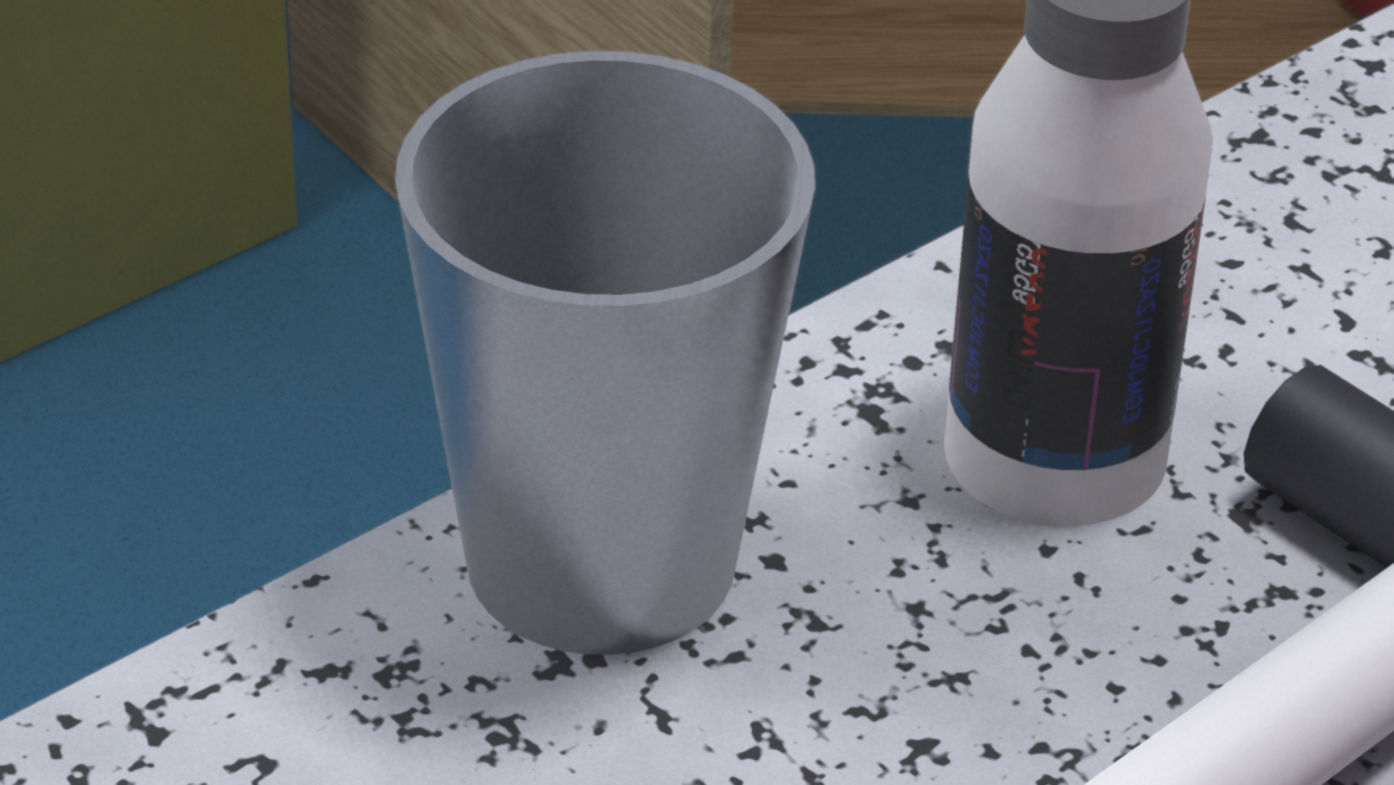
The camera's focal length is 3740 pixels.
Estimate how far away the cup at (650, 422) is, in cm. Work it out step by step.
Physical span ~ 11.3 cm
Edges: (582, 52), (689, 632)
Apparent span = sqrt((689 - 582)**2 + (632 - 52)**2) = 590 px
Distance = focal length * physical span / apparent span = 3740 * 11.3 / 590 = 71.6 cm
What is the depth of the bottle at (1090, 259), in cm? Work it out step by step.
Physical span ~ 4.5 cm
Edges: (962, 246), (1195, 270)
Apparent span = sqrt((1195 - 962)**2 + (270 - 246)**2) = 234 px
Distance = focal length * physical span / apparent span = 3740 * 4.5 / 234 = 71.9 cm
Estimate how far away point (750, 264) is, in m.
0.65
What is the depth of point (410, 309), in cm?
219.2
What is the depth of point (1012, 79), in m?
0.70
